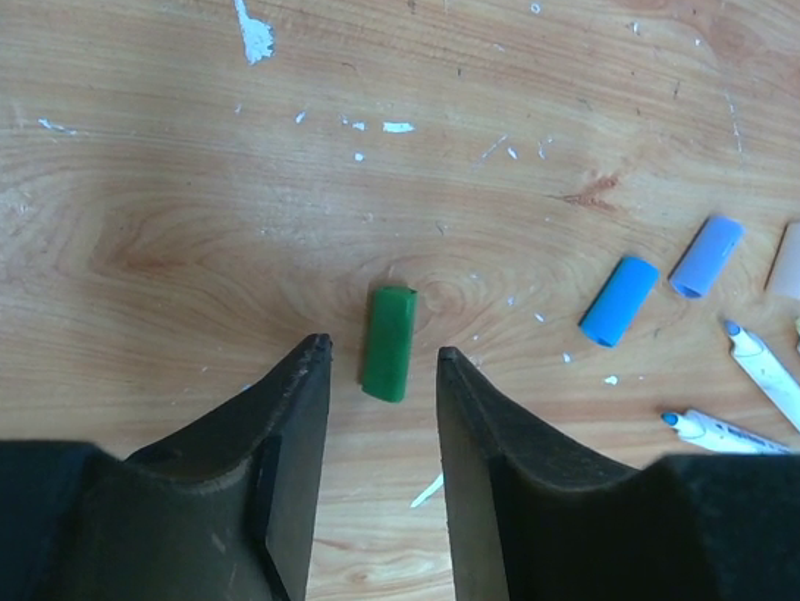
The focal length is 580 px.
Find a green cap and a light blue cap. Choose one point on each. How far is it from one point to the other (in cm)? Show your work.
Green cap: at (389, 344), depth ≈ 15.5 cm
Light blue cap: at (708, 257), depth ≈ 20.5 cm
Difference in the image plane ≈ 11.8 cm
Depth difference = 20.5 - 15.5 = 5.0 cm
Total distance = √(difference in the image plane² + depth difference²) = √(11.8² + 5.0²) = 12.8 cm
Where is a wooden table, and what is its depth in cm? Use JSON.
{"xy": [126, 149], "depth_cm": 12.4}
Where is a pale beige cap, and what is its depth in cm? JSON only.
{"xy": [794, 262], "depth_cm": 23.1}
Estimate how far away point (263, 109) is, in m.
0.135
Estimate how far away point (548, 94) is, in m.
0.169
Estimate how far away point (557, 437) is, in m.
0.088
